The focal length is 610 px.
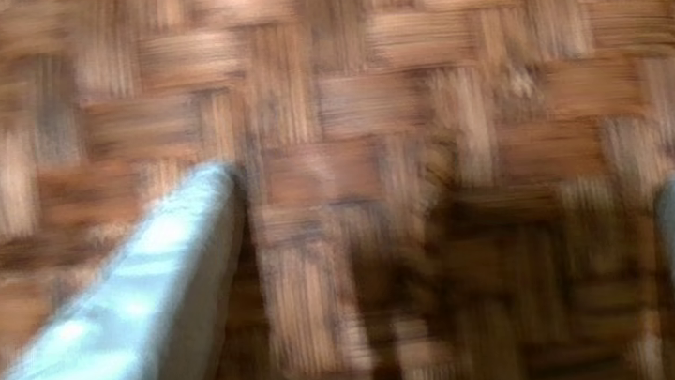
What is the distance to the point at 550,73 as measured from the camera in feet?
0.442

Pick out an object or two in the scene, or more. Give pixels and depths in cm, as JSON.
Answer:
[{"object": "lid", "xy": [414, 47], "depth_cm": 13.7}]

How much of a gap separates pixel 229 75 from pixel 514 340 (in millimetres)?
88

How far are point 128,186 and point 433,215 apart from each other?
0.069 meters

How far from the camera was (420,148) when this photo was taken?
135mm

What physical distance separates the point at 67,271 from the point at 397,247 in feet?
0.246

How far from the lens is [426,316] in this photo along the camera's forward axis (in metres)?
0.133

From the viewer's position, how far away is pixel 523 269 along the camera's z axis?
0.132 metres

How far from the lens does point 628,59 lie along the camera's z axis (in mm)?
135

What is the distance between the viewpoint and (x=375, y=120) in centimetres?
13.6

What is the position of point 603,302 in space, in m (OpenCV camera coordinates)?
(0.060, 0.026, 0.131)

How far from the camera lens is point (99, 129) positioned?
5.62 inches

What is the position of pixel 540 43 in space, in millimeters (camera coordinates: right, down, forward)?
(47, -34, 136)

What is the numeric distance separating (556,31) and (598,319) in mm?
67

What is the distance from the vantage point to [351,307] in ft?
0.442
